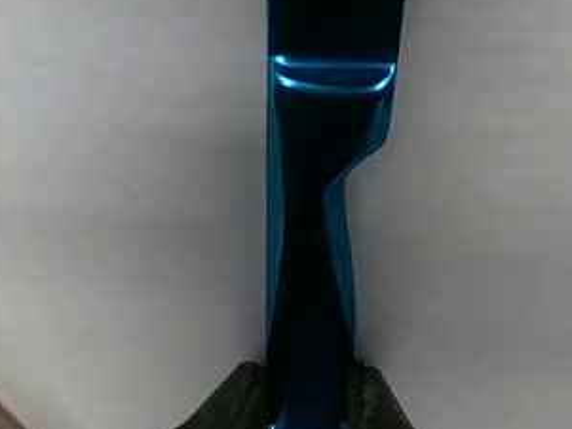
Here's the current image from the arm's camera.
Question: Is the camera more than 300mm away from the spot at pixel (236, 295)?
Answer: no

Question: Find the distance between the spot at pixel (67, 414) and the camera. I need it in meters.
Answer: about 0.162m

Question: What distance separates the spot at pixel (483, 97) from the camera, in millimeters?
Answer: about 116mm

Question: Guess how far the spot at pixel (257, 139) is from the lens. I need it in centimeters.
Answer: about 12.4cm

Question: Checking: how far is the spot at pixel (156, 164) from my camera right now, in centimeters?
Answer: about 12.9cm

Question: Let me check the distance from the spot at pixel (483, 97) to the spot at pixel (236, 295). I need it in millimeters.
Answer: about 57mm

